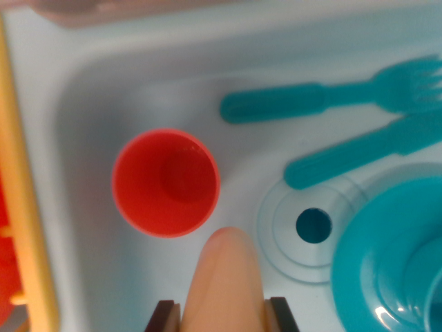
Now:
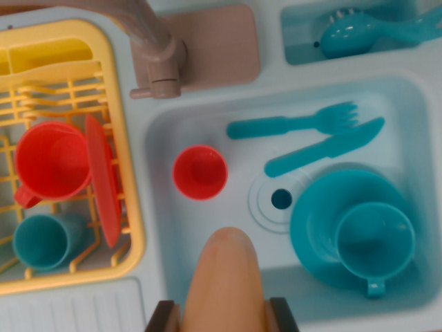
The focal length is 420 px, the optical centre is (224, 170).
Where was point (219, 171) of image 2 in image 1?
[205, 180]
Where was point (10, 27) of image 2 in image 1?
out of view
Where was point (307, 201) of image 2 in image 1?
[362, 231]
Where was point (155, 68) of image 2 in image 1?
out of view
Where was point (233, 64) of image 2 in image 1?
out of view
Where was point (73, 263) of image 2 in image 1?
out of view
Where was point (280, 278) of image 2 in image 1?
out of view
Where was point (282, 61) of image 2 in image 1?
out of view
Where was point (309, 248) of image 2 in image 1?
[364, 312]
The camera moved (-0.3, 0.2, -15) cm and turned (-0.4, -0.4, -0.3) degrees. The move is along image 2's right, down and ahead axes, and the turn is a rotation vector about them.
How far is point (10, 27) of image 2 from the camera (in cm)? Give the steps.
Match in image 1: out of view, so can't triangulate
Estimated depth: about 29.8 cm
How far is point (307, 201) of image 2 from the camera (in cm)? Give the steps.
Match in image 1: (362, 231)
Lens distortion: small
Without the rotation = (362, 231) rotated by (0.4, 0.4, 0.3) degrees = (365, 229)
Disparity in x = 365 - 307 = 58 px
Pixels from centre = 365 - 224 = 141 px
Depth = (focal length * move right - pixels from centre * move ahead) / disparity = (420 * (-0.3) - 141 * (-15)) / 58 = (-126 - (-2115)) / 58 = 1989 / 58 = 34.3 cm
